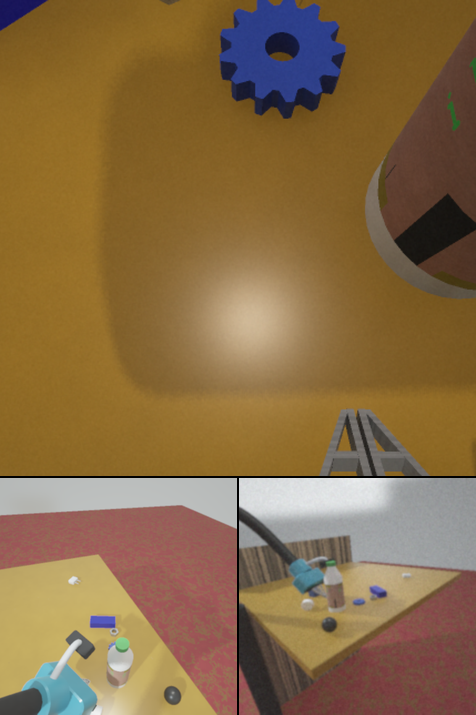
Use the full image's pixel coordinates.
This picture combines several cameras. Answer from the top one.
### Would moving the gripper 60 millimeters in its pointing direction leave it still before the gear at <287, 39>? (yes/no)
yes

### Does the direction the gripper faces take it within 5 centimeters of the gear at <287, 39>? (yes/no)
no

